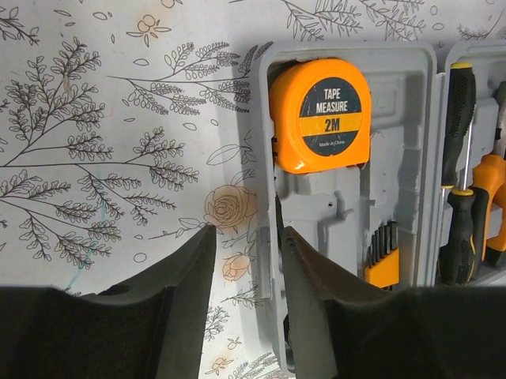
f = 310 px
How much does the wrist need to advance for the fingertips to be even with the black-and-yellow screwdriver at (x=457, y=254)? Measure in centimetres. 3.5 centimetres
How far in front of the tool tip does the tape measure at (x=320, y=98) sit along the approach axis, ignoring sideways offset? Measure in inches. 2.1 inches
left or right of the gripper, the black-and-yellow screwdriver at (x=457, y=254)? Right
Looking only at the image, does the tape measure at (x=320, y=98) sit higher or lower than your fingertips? Higher
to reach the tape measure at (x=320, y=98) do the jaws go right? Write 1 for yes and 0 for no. 1
